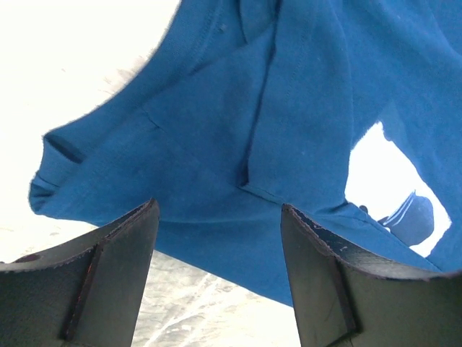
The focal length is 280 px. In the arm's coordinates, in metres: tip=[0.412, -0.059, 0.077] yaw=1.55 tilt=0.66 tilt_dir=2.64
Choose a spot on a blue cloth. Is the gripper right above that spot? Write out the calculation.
Blue cloth: pixel (244, 116)
Going straight down, the gripper lands at: (194, 177)
Error right in the image ≈ 0.036 m
Error up in the image ≈ 0.042 m
Image right, in the arm's axes = (cos(yaw), sin(yaw)) = (cos(1.55), sin(1.55)) = (0.021, 1.000)
Image up, in the arm's axes = (-sin(yaw), cos(yaw)) = (-1.000, 0.021)
Move = error right · image right + error up · image up = 0.036 · (0.021, 1.000) + 0.042 · (-1.000, 0.021) = (-0.041, 0.037) m
Target = tip + move = (0.412, -0.059) + (-0.041, 0.037) = (0.371, -0.022) m
Distance to move = √((-0.041)² + 0.037²) = 0.055 m
Lined up (within 0.02 m)? 0.055 ≥ 0.02, so no
